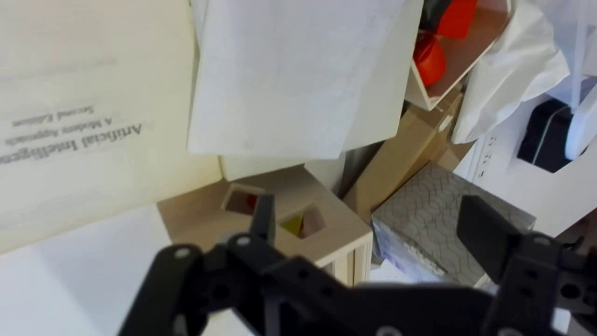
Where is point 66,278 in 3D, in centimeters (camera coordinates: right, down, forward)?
(-21.2, 9.8, 30.8)

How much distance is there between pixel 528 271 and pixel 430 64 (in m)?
0.310

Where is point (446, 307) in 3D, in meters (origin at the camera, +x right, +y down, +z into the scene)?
(0.037, 0.036, 0.088)

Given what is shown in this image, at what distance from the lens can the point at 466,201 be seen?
0.152 meters

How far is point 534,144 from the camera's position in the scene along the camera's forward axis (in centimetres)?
69.2

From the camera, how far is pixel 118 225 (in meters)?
0.310

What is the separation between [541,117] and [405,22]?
0.532 meters

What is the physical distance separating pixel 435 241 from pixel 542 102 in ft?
1.583

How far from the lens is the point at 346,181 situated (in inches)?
18.29

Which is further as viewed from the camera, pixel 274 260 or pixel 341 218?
pixel 341 218

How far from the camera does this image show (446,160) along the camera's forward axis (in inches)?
18.00

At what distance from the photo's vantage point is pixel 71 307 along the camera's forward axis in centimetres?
32.7

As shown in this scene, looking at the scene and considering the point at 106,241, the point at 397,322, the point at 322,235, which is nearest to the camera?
the point at 397,322

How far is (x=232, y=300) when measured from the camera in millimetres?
116

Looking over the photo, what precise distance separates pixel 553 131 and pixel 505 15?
0.415m

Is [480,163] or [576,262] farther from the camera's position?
[480,163]

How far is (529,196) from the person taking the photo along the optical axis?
0.867 m
